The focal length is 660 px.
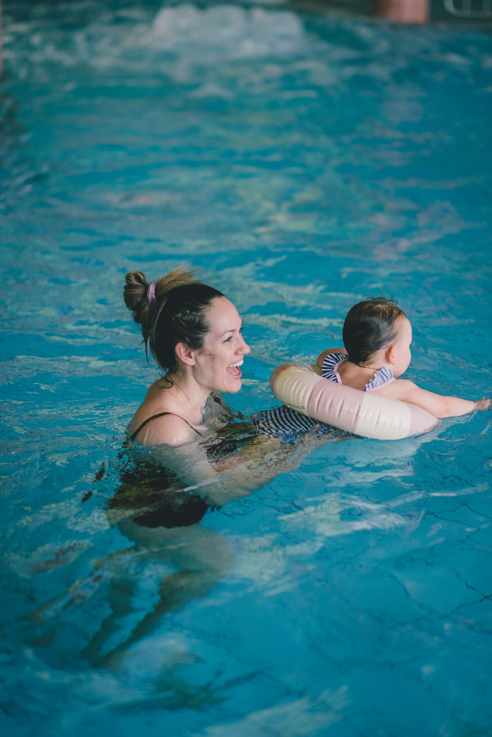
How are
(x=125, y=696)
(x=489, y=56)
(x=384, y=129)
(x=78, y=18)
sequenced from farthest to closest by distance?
(x=78, y=18) > (x=489, y=56) > (x=384, y=129) > (x=125, y=696)

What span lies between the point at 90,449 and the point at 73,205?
4.80 metres

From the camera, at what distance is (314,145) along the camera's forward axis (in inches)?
371

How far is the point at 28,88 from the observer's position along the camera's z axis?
12008mm

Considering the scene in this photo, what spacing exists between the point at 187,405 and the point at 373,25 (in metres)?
15.2

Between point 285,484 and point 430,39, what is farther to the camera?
point 430,39

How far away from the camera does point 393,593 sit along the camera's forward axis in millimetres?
2750

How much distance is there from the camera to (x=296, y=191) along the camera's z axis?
26.2ft

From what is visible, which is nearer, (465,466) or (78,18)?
(465,466)

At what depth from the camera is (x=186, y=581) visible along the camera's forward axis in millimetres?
2719

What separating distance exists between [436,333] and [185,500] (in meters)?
2.89

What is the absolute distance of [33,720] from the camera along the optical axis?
7.33ft

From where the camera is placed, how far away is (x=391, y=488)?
10.9ft

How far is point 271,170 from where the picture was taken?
8586mm

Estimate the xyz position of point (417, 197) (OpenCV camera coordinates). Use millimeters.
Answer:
(1994, -1990, 7645)

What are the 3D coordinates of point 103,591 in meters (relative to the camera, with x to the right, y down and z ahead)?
(-0.58, 0.91, 2.70)

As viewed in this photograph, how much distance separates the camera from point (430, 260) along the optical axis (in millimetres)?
6273

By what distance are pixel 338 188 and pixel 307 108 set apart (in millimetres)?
3687

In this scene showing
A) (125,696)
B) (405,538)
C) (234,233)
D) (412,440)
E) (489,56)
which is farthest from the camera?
(489,56)

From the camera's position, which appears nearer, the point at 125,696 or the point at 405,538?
the point at 125,696

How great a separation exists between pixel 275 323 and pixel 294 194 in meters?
3.16

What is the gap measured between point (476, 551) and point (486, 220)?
16.4 feet

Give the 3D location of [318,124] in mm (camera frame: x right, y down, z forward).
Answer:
(1133, -3821, 10297)
